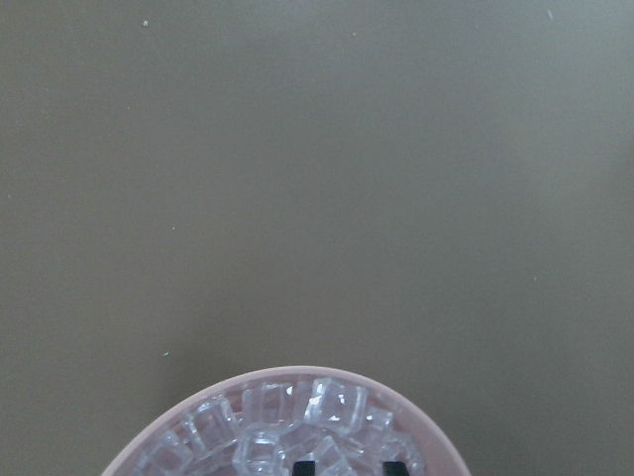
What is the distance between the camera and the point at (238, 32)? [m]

About 0.337 m.

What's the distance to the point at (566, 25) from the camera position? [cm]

About 41.7 cm.

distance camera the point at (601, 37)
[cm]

About 42.6 cm.

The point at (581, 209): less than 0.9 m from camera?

Yep.

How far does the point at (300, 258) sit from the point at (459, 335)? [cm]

About 13.0 cm.

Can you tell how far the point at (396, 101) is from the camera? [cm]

About 36.0 cm.

